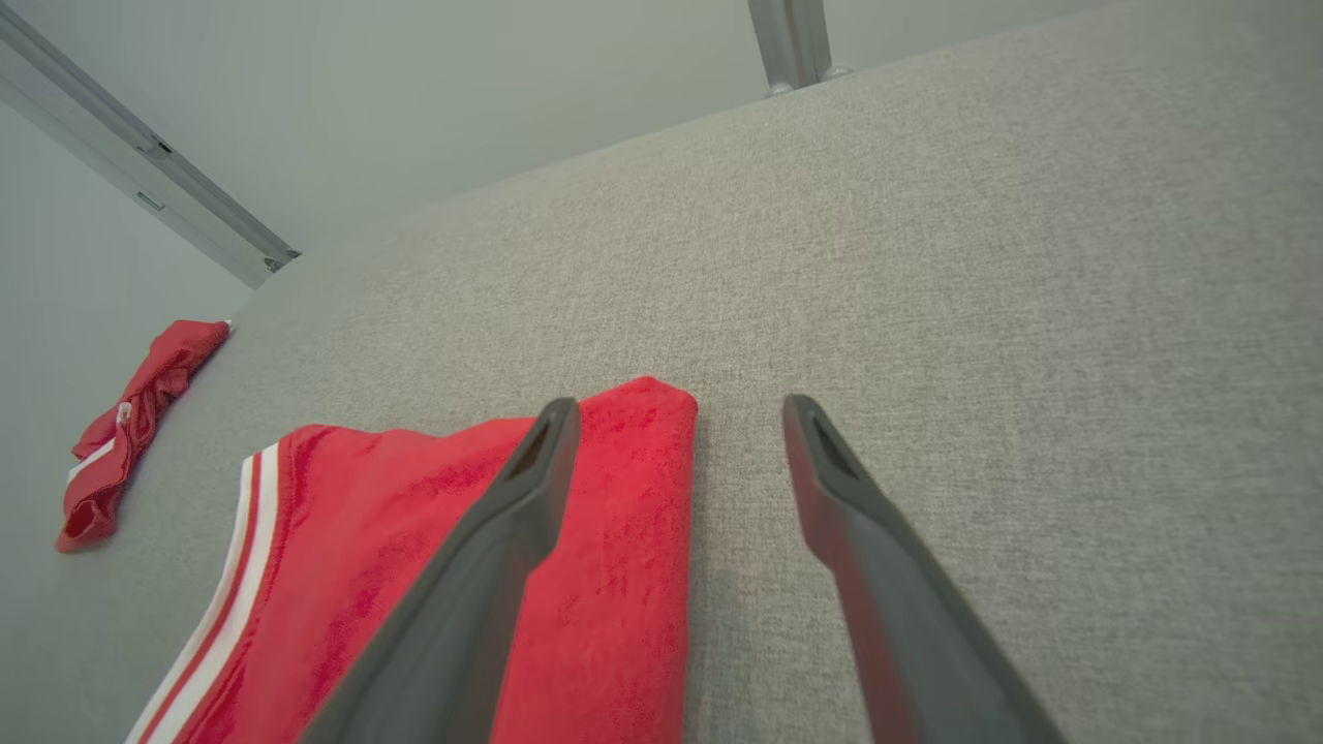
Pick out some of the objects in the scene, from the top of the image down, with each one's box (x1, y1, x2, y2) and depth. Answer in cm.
- red towel: [56, 320, 229, 553]; 42.5 cm
- red towel: [128, 378, 697, 744]; 20.7 cm

